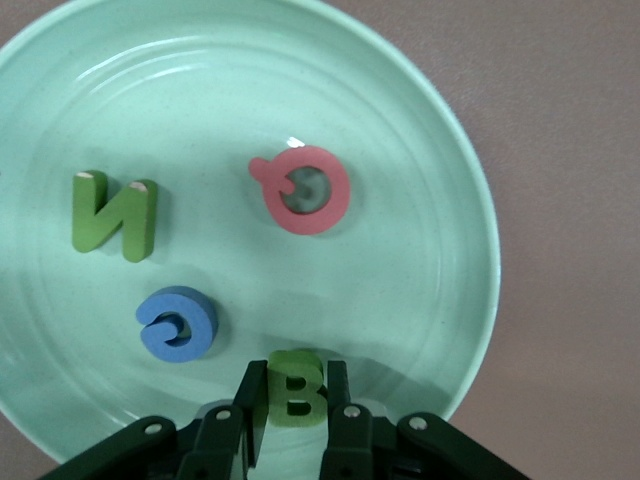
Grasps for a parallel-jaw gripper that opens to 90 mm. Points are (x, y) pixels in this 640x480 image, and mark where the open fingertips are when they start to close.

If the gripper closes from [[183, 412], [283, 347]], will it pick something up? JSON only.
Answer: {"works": false, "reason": "misses"}

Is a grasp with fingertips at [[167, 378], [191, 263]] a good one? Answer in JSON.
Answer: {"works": true}

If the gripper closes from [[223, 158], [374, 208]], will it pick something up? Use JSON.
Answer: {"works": true}

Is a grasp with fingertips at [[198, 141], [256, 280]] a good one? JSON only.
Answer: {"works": false, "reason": "misses"}

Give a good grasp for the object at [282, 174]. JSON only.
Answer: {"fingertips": [[224, 151], [370, 223]]}

